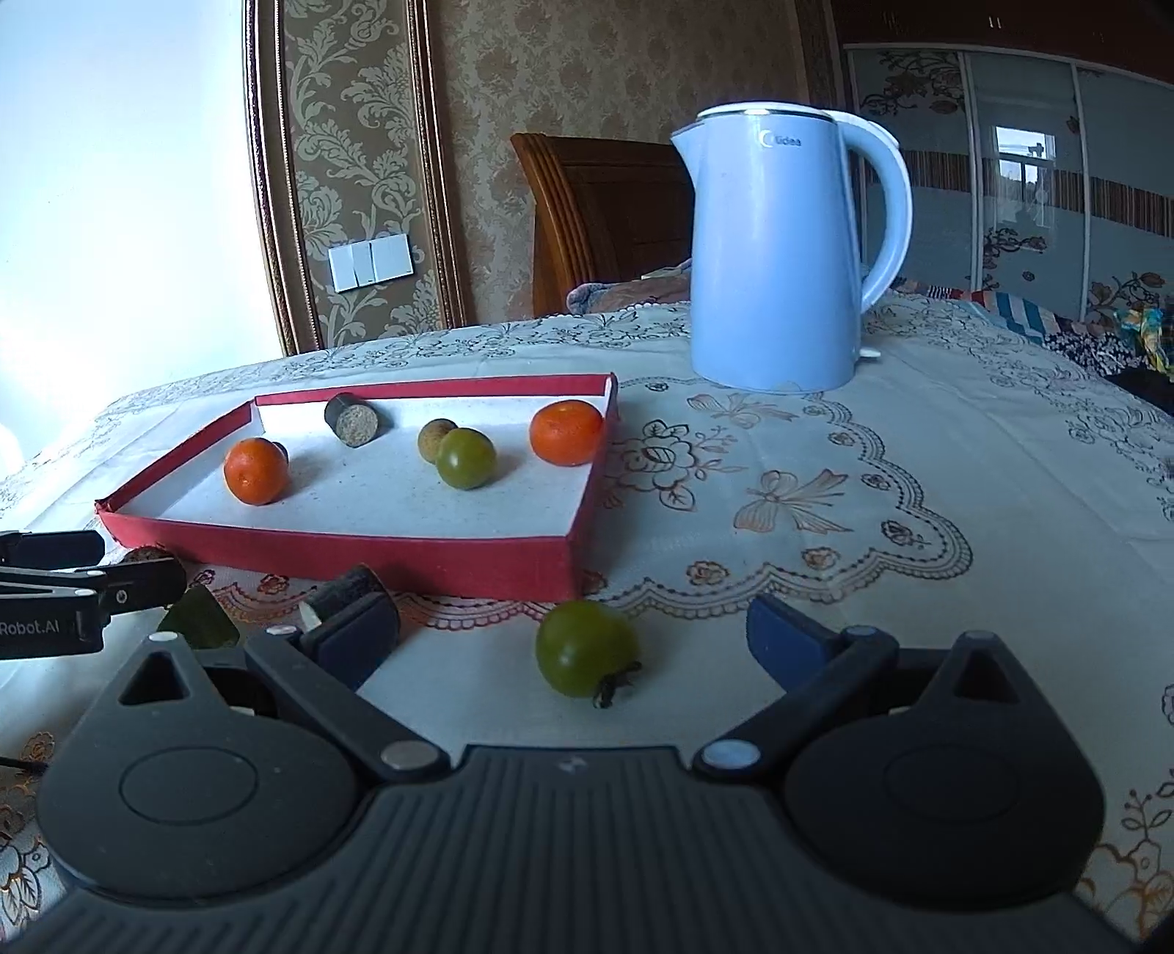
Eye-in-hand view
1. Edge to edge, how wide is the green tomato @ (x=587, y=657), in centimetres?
About 3.3 cm.
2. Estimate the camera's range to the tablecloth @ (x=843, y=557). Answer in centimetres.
It's about 21.8 cm away.
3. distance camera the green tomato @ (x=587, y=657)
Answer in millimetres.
About 163 mm from the camera.
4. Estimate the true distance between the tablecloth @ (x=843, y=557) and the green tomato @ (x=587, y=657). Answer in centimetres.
Around 13.0 cm, point to point.
